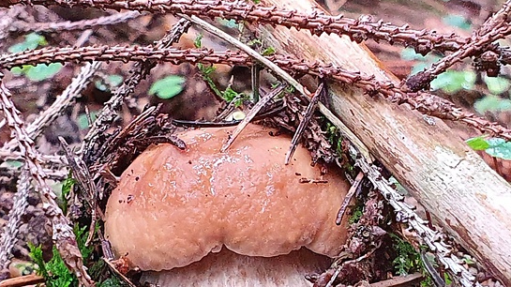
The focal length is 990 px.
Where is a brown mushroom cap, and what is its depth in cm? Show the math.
Location: (223, 202)
Opposite edges: (107, 209), (347, 190)
Apparent span = sqrt((347 - 107)^2 + (209 - 190)^2) = 241 px
Physical span: about 7.1 cm
Depth = focal length * physical span / apparent span = 990 * 7.1 / 241 = 29.2 cm
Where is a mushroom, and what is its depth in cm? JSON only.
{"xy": [237, 263], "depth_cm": 30.9}
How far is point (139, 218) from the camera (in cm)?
29.4
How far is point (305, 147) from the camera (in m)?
0.300
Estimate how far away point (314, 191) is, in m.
0.291
